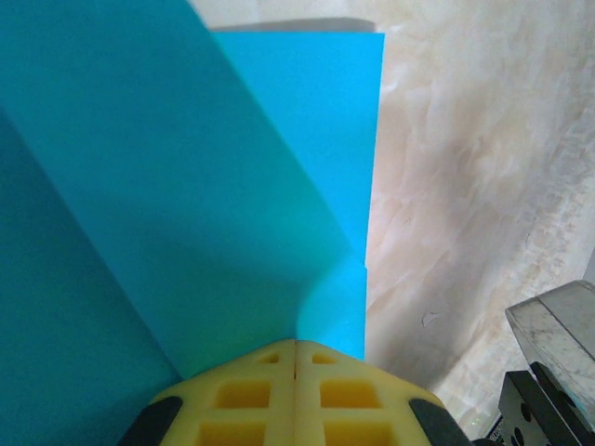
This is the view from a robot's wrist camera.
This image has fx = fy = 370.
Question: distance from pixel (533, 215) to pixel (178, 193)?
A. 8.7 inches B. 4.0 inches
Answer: A.

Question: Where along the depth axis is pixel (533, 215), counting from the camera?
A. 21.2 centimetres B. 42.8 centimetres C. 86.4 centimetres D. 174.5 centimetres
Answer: A.

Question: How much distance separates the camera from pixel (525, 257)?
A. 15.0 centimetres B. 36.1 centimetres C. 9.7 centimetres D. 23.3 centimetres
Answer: D.

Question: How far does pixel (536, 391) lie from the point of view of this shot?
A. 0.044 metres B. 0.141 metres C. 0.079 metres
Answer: B.

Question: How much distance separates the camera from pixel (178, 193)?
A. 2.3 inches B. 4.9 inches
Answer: A.

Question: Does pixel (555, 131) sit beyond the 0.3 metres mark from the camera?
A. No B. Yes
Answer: A.

